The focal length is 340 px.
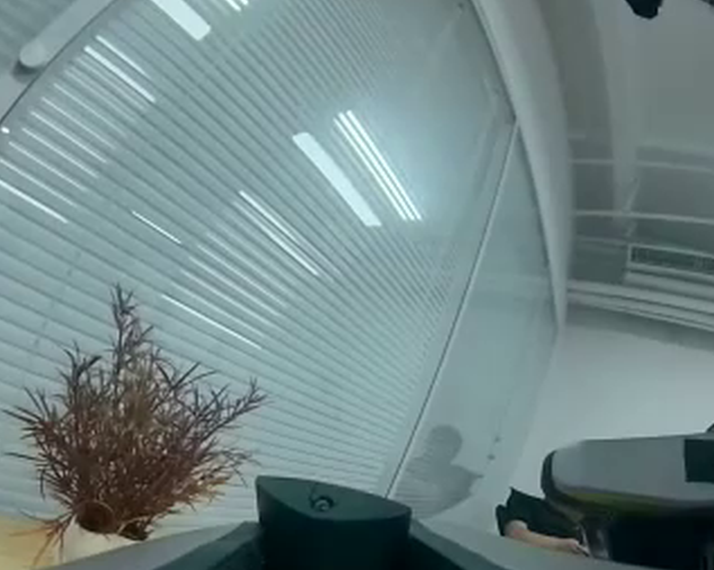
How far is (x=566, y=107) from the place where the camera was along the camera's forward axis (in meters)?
2.325

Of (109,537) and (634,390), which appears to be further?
(634,390)

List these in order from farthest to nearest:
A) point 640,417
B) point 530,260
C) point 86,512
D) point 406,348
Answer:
point 640,417, point 530,260, point 406,348, point 86,512

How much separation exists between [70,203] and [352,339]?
1.800 ft

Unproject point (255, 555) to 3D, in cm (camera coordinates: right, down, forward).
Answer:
(-3.0, 8.1, 7.9)

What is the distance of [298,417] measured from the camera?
0.607 m

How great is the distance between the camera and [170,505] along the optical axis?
0.242 m

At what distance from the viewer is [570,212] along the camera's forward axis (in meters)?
2.756

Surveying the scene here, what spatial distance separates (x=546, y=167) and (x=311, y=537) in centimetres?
222.8

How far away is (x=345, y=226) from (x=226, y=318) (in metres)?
0.303

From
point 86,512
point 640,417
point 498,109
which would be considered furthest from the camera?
point 640,417

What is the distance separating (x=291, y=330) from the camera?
0.586 m

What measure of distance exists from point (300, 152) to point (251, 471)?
1.861 feet

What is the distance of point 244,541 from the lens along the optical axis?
77mm

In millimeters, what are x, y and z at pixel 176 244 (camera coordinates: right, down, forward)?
(-238, -60, 424)

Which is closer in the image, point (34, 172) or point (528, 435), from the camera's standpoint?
point (34, 172)

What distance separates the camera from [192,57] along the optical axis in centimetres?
41.4

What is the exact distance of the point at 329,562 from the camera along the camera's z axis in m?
0.076

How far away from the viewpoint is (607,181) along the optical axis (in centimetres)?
250.6

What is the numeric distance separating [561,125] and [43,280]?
298.1cm

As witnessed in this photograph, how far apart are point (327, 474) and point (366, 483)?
180 mm

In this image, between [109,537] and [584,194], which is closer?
[109,537]

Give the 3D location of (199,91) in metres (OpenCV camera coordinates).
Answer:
(-0.212, -0.277, 0.429)
